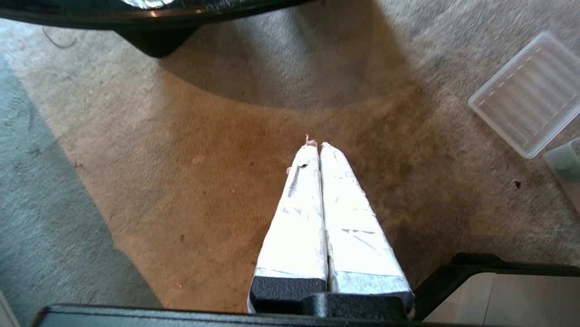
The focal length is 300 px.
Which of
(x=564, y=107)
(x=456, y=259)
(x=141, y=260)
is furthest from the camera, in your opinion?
(x=564, y=107)

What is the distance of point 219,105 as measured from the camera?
687mm

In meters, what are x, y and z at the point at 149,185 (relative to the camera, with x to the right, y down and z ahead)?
(-0.315, 0.038, 0.653)

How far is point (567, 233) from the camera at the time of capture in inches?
24.43

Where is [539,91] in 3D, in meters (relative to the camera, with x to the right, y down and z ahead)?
(0.582, -0.179, 0.676)

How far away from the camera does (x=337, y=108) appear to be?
2.234 feet

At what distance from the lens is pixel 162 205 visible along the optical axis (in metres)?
0.65

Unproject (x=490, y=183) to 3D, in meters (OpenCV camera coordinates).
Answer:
(0.444, 0.032, 0.643)

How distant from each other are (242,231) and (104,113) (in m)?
0.43

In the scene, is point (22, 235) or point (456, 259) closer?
point (456, 259)

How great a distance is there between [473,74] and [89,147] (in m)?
0.92

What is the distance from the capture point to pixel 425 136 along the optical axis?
0.67 metres

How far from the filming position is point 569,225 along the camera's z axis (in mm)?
623

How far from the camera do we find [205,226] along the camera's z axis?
0.64 m

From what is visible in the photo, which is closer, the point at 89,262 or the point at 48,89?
the point at 89,262

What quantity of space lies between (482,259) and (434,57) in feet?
1.53

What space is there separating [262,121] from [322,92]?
157 millimetres

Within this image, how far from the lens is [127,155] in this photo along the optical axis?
2.191 feet

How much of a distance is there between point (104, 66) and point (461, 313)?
86.9 centimetres

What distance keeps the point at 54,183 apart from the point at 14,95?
250 mm

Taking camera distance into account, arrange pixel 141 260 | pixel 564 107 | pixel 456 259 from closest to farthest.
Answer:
pixel 456 259 < pixel 141 260 < pixel 564 107

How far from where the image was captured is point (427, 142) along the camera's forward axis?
2.172 feet
